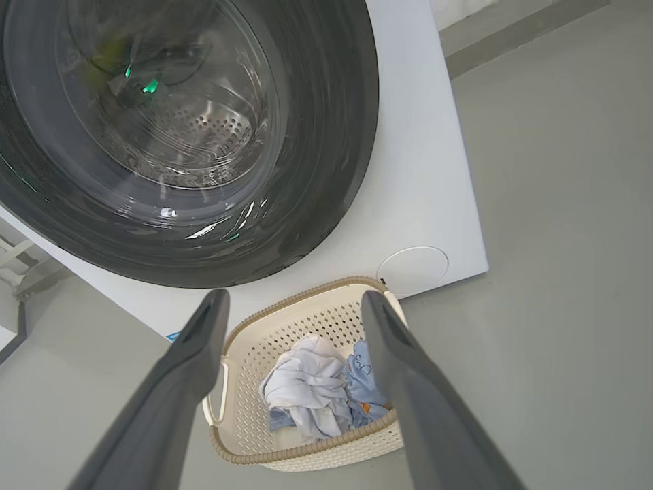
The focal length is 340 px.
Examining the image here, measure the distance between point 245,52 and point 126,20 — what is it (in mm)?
118

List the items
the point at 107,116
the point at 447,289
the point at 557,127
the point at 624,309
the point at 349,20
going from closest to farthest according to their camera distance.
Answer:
the point at 349,20 → the point at 107,116 → the point at 624,309 → the point at 447,289 → the point at 557,127

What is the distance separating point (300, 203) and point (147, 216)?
21.5 centimetres

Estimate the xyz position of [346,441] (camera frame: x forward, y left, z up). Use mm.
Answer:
(326, -19, -189)

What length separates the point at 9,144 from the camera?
329mm

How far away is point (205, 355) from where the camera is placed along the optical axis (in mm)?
78

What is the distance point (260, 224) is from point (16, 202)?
30.2 centimetres

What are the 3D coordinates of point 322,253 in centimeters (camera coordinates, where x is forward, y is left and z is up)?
(47.9, 0.5, -1.2)

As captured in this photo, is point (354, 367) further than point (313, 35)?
Yes

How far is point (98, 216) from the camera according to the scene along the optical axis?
39.4cm

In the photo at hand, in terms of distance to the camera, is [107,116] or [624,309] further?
[624,309]

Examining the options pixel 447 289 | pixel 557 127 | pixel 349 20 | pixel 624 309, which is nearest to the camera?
pixel 349 20

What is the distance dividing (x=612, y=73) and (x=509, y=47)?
13.29 inches

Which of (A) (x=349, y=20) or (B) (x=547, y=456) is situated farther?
(B) (x=547, y=456)

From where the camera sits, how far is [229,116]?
38.3 cm

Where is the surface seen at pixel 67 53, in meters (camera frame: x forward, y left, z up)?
(0.308, 0.264, 0.197)

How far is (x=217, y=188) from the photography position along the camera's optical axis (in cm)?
43.4

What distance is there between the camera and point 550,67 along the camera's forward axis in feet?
2.80

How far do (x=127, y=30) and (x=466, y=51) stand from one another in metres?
0.96

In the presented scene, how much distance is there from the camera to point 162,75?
0.35m

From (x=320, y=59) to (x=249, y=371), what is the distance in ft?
1.44

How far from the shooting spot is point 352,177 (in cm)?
35.0

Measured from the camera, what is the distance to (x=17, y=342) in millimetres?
1184
